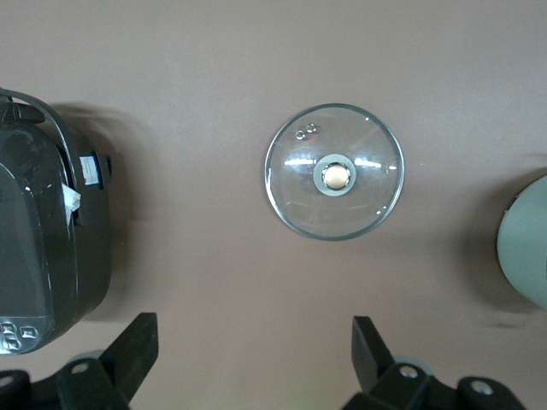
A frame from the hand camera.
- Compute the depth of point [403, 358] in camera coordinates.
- 63.5 cm
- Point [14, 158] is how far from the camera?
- 42.3 cm
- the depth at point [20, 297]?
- 44.8 cm
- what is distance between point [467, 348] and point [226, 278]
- 47.7 cm
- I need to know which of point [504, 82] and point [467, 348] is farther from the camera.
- point [467, 348]
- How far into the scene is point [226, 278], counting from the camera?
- 62.9 cm
